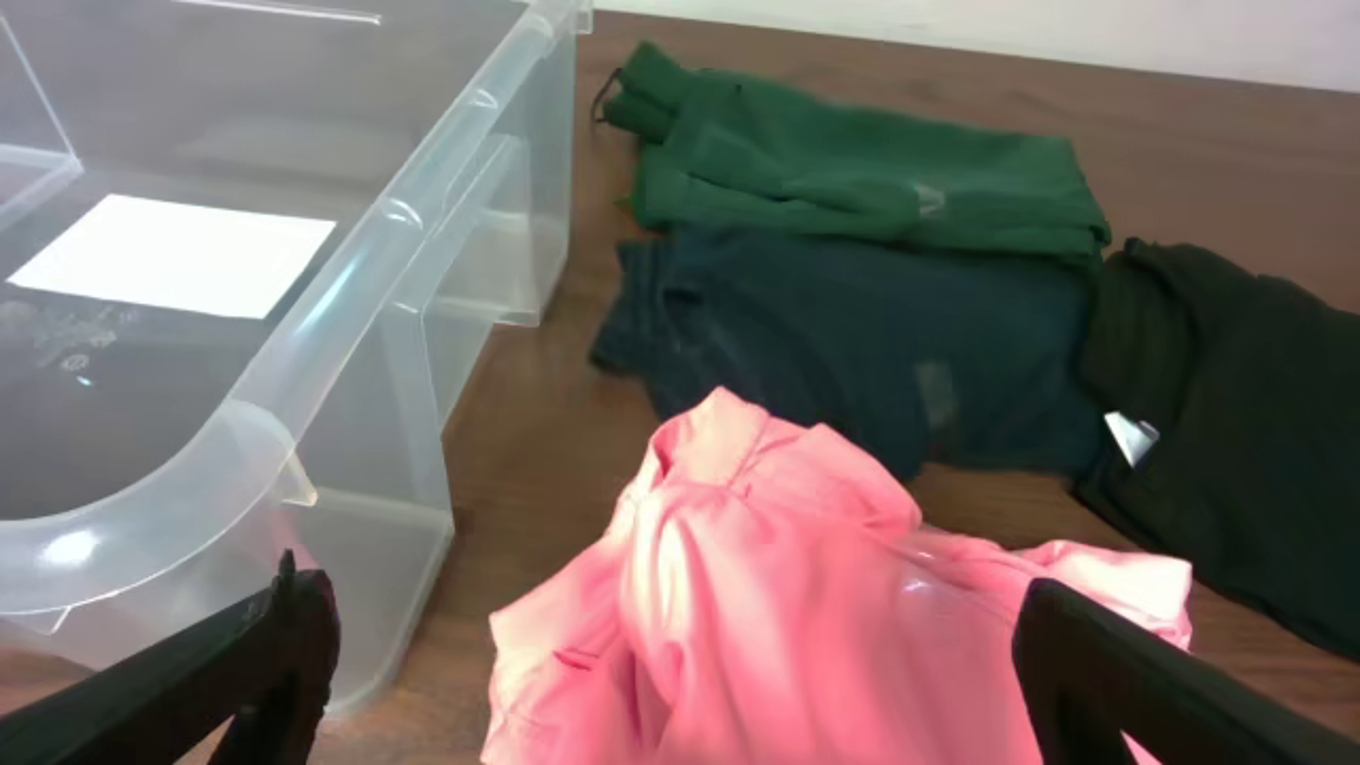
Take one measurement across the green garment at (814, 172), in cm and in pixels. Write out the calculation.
Physical size ~ 25.0 cm
Endpoints: (623, 129), (1107, 240)
Apparent size = sqrt((1107 - 623)**2 + (240 - 129)**2) = 497 px
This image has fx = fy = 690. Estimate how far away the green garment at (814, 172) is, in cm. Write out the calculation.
Depth = focal length * physical size / apparent size = 690 * 25.0 / 497 = 34.7 cm
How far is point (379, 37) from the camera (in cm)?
29.8
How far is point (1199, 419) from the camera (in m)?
0.253
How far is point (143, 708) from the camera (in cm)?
6.2
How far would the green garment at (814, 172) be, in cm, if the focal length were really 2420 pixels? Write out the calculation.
Depth = focal length * physical size / apparent size = 2420 * 25.0 / 497 = 121.7 cm
